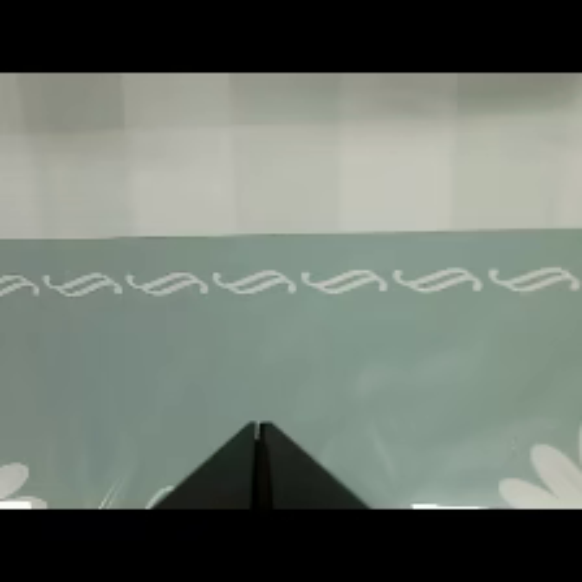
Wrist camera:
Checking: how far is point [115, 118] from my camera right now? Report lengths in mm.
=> 232 millimetres
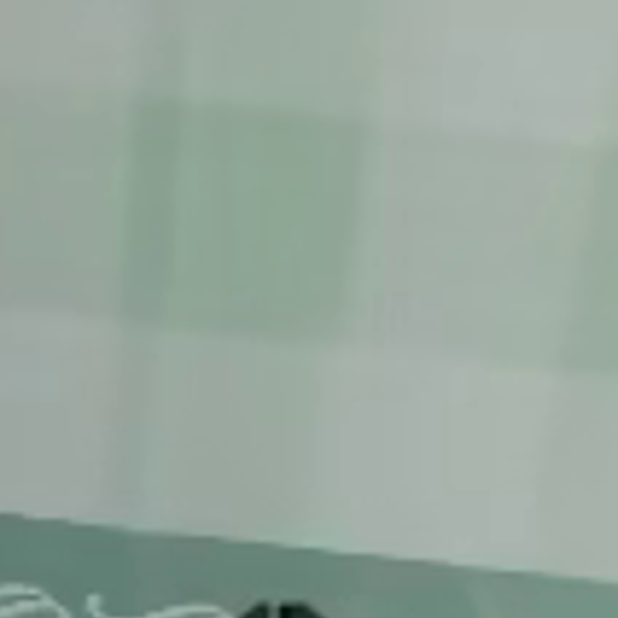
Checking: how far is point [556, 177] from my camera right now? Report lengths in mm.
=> 239 millimetres
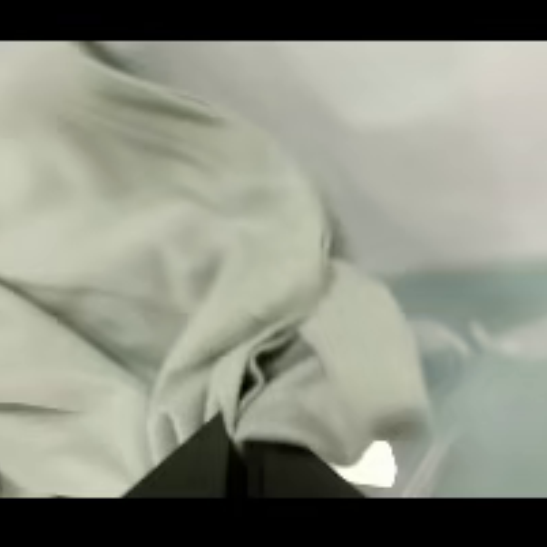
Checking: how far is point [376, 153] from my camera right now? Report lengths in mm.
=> 174 millimetres
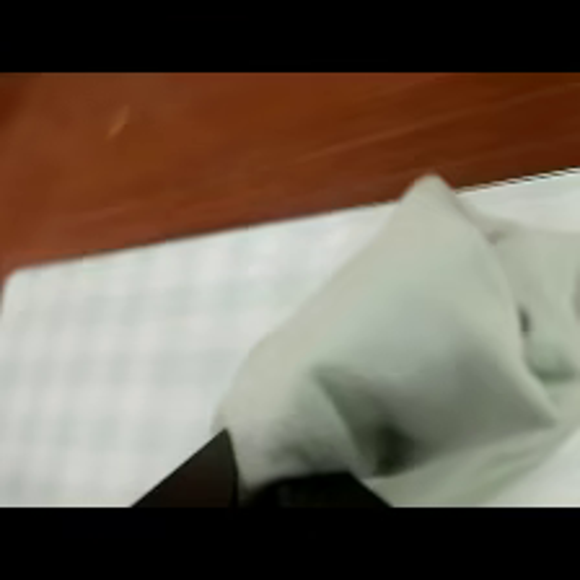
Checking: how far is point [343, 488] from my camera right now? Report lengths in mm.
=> 142 millimetres
